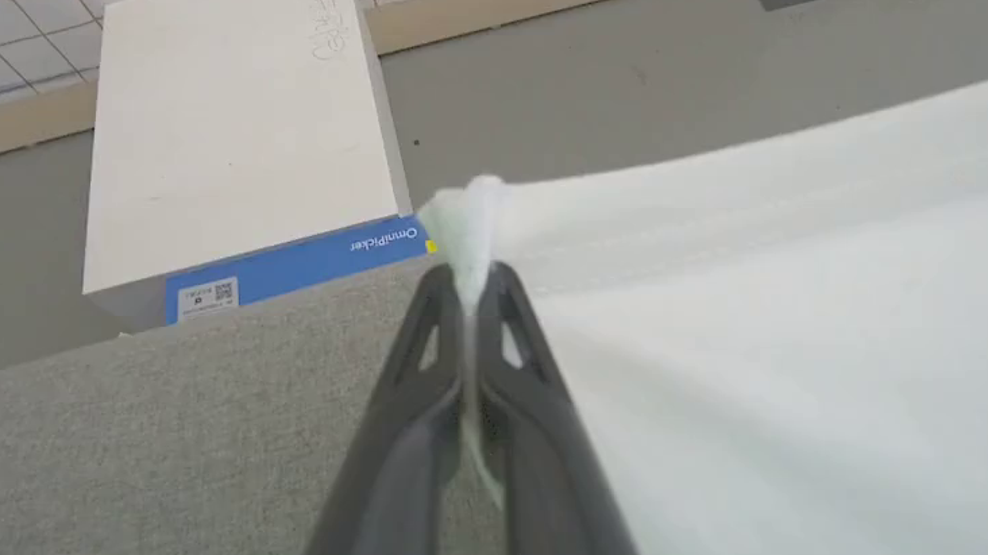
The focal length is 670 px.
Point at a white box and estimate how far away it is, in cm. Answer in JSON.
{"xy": [246, 145], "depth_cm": 48.0}
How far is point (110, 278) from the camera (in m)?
0.441
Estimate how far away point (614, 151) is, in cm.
58.7
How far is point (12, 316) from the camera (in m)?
0.593
